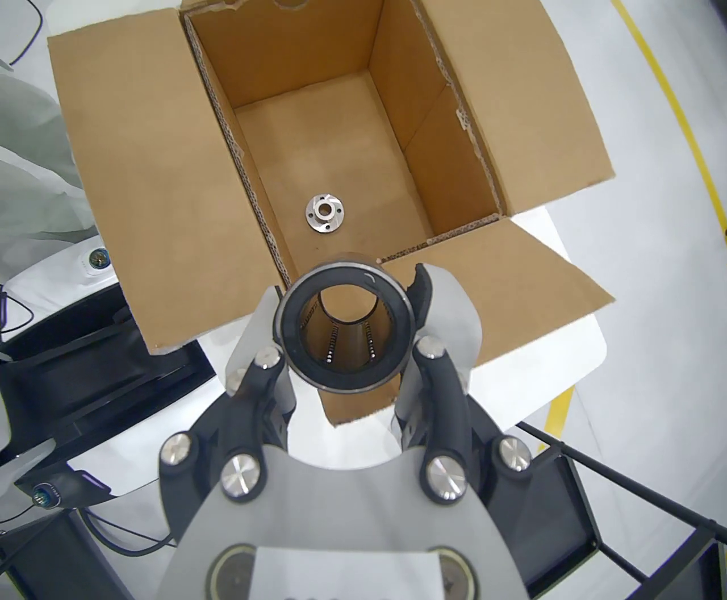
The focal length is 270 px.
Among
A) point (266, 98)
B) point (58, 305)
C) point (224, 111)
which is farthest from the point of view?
point (58, 305)

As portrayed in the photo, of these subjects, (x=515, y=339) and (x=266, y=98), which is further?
(x=266, y=98)

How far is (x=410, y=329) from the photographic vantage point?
93 mm

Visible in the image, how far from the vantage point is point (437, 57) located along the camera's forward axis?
0.26 meters

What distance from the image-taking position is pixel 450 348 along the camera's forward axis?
86mm

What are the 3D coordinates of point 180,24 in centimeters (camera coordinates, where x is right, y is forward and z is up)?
(-16.5, 23.2, 25.5)

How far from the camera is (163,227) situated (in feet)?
0.72

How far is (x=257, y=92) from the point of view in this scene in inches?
14.58

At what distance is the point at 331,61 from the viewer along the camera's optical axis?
36.4 cm

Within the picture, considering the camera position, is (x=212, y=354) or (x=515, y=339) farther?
(x=212, y=354)

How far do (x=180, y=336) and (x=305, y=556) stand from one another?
0.722ft

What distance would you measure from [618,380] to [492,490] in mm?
1673

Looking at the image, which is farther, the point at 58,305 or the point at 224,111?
the point at 58,305

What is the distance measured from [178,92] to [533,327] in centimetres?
35.1

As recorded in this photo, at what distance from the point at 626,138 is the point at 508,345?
1.92 m

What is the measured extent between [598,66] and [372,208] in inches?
76.01

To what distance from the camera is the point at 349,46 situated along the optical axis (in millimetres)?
348

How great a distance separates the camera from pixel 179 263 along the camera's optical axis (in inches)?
8.72

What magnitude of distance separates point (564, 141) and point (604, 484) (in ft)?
5.50

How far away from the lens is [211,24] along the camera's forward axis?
0.833ft

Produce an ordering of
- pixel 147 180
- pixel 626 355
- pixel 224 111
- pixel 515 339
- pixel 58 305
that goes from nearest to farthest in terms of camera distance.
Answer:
1. pixel 515 339
2. pixel 147 180
3. pixel 224 111
4. pixel 58 305
5. pixel 626 355

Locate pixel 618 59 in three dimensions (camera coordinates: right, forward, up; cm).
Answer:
(151.6, 132.1, 132.6)

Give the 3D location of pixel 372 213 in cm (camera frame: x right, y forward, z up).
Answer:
(2.7, 40.8, 11.8)
